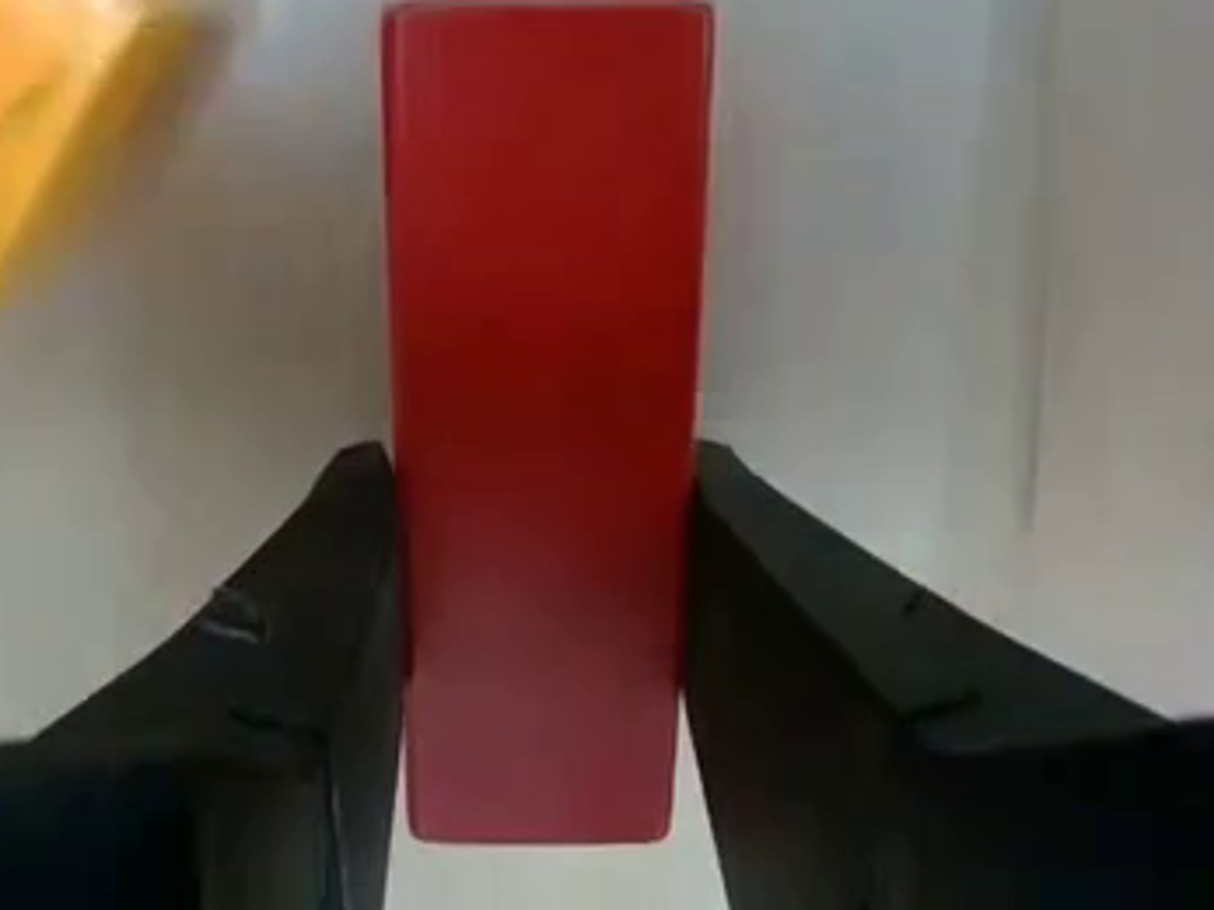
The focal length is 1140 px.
Question: I'm about to grab the red bar block at (x=540, y=92). How wide is it? Use cm. Format: JSON
Answer: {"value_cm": 2.4}

